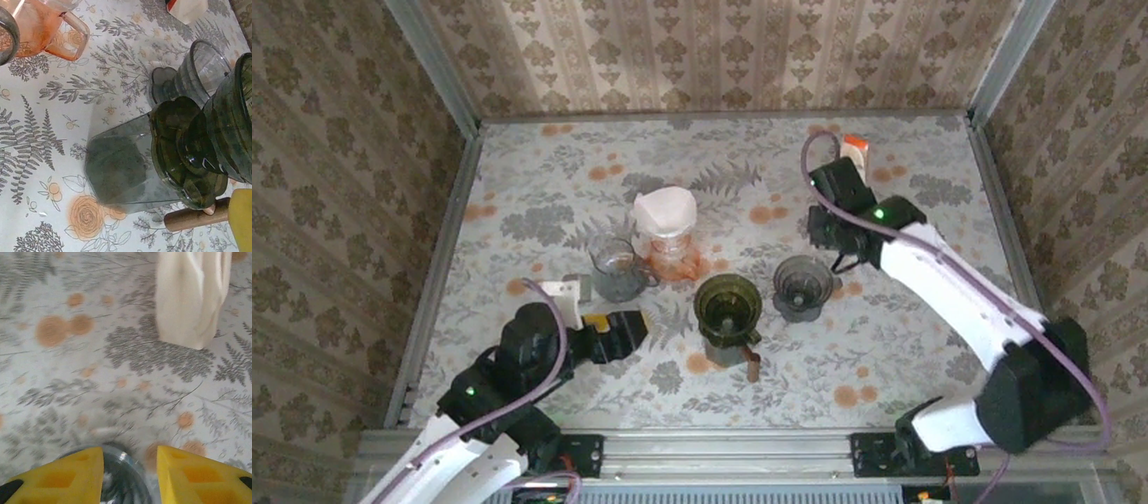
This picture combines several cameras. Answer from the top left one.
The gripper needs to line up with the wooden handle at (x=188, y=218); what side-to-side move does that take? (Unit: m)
Right: 0.096 m.
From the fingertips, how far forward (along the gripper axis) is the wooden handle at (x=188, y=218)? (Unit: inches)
5.4 in.
